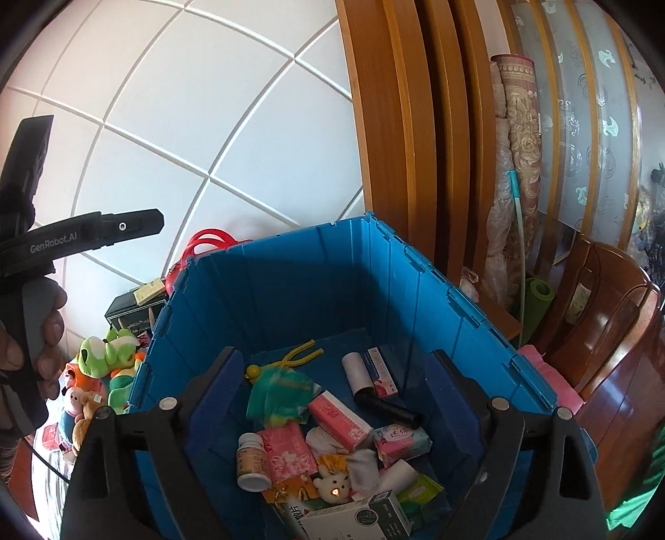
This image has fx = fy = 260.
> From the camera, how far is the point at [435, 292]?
307 millimeters
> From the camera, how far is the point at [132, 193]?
507 millimeters
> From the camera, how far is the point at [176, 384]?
271 millimeters
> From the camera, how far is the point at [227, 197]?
588 millimeters
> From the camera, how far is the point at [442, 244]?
817 millimeters
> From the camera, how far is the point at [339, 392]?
486 millimeters
